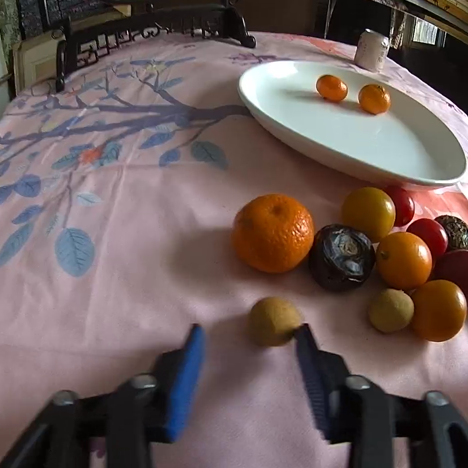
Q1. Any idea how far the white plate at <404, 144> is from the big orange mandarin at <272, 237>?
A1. 22.6 cm

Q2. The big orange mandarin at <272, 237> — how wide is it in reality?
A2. 4.2 cm

